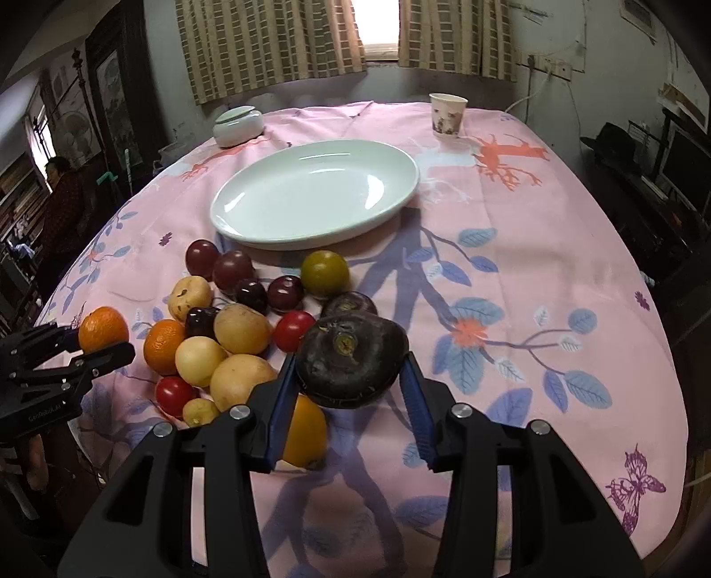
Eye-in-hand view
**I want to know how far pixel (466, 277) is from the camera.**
8.7 in

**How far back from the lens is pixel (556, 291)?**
7.6 in

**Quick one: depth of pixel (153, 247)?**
12.4 in

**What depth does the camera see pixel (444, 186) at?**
12.5 in

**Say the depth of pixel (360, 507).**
3.9 in

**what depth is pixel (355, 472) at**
5.2 in

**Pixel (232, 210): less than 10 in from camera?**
no

